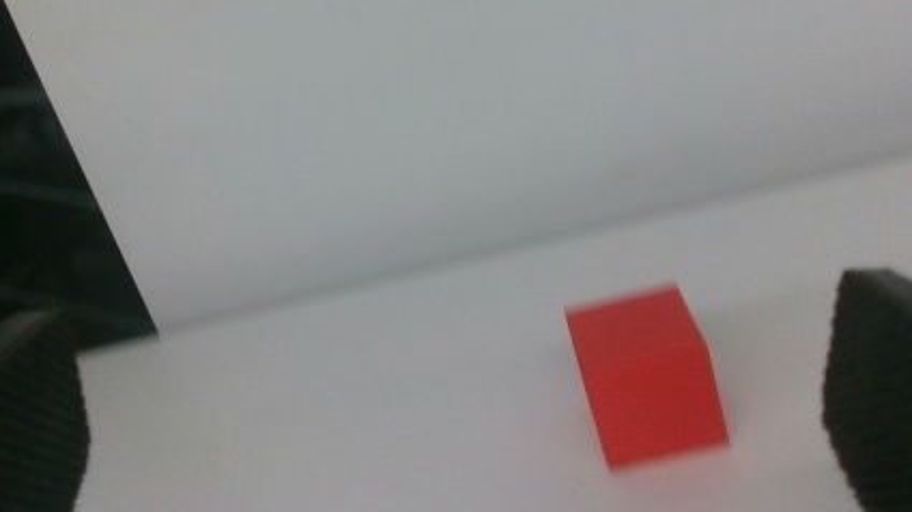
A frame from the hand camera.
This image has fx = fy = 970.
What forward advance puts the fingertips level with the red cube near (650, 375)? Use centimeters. Roughly 21.5cm.
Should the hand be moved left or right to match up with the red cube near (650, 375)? Right.
